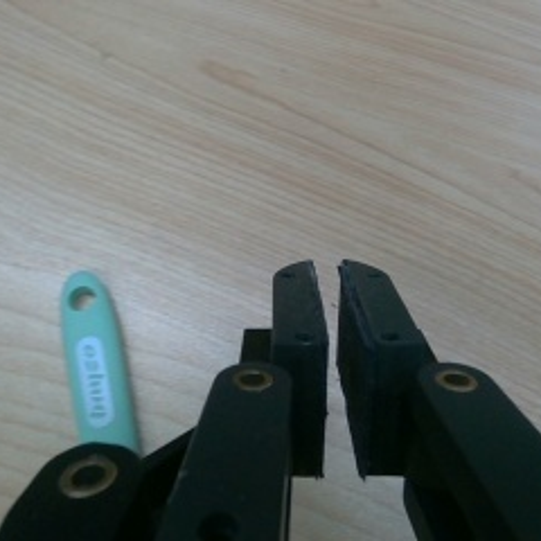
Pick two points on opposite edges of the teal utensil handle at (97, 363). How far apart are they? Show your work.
True size ≈ 1.5 cm
Endpoints: (68, 368), (124, 359)
Apparent size = √((124 - 68)² + (368 - 359)²) = 57 px
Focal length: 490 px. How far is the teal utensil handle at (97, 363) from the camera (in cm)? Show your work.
Depth = focal length × true size / apparent size = 490 × 1.5 / 57 = 12.9 cm
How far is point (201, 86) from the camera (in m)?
0.17
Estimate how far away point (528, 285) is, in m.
0.15
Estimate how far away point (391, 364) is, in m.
0.07
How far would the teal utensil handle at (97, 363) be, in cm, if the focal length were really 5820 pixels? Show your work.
Depth = focal length × true size / apparent size = 5820 × 1.5 / 57 = 153.2 cm
